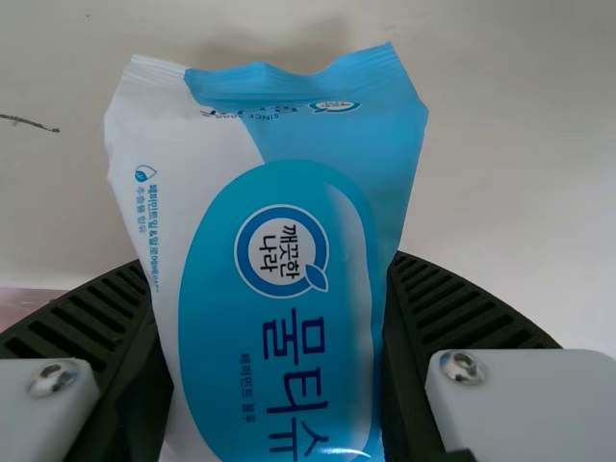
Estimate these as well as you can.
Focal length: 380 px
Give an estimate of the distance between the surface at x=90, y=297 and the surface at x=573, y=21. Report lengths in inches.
Straight line: 8.0 inches.
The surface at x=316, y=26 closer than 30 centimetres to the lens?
yes
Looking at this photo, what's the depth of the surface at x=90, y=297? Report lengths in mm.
Its depth is about 90 millimetres.
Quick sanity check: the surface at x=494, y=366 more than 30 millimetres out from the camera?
yes
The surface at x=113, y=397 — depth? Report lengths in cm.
6.8 centimetres.
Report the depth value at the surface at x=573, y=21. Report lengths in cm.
I'd say 15.5 centimetres.
